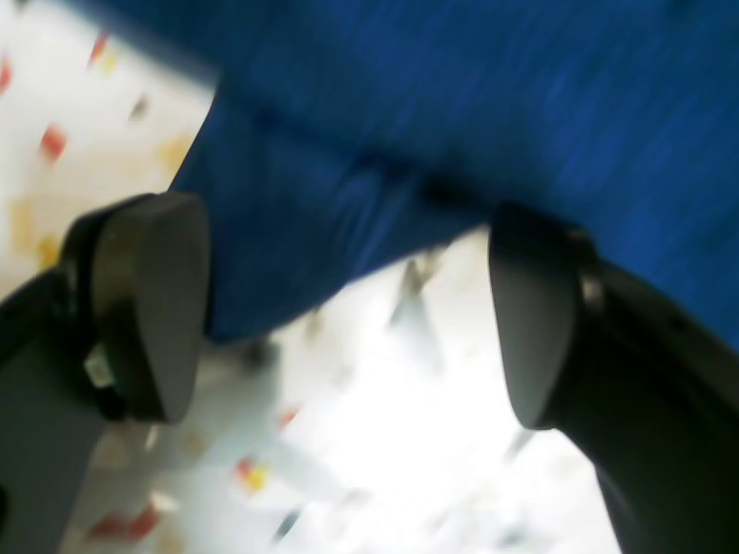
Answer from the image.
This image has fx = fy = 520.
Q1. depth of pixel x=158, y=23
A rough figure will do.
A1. 6 in

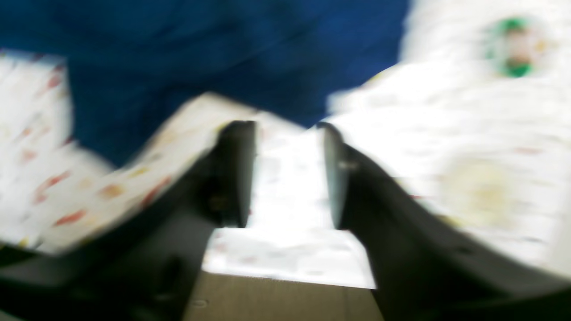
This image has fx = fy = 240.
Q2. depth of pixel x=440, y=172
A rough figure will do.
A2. 9 in

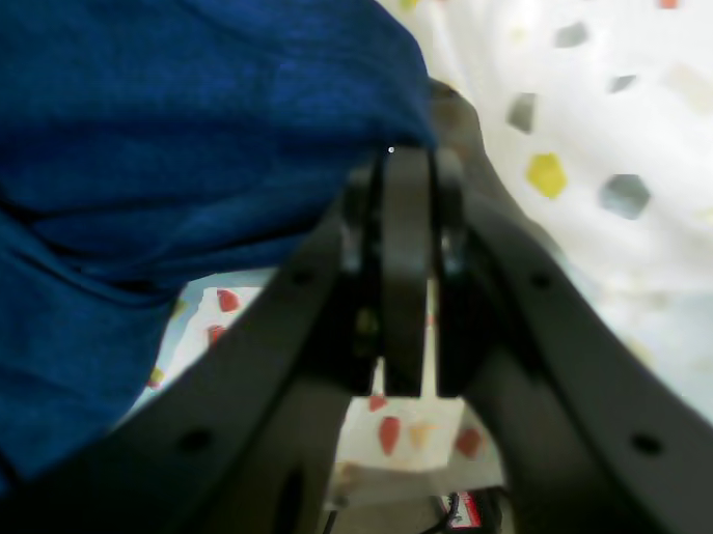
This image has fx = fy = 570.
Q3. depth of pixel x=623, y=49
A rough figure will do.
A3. 6 in

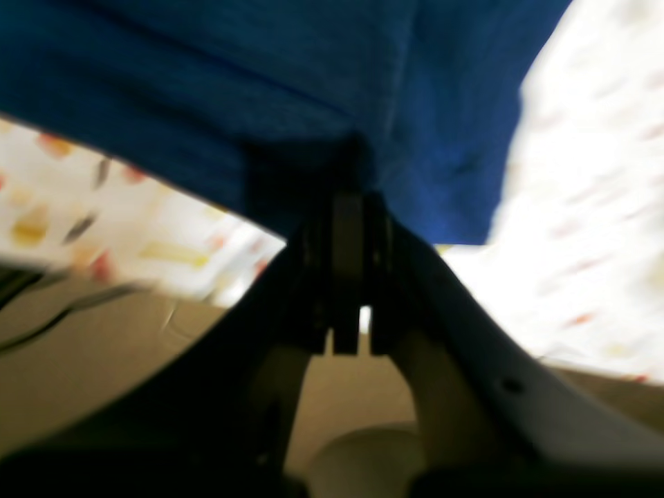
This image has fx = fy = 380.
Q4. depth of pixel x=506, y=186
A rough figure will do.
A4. 7 in

